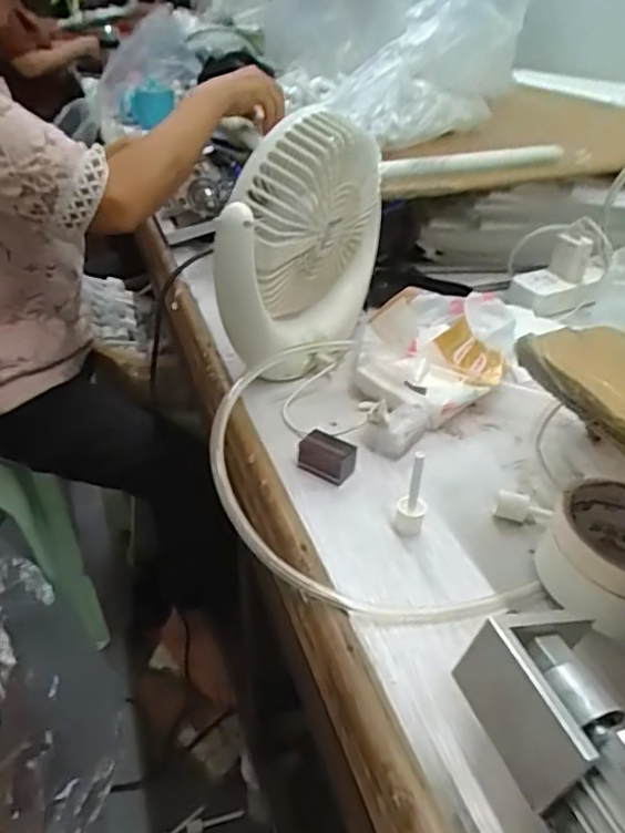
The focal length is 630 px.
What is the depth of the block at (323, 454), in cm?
46.1
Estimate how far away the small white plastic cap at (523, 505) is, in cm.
42.5
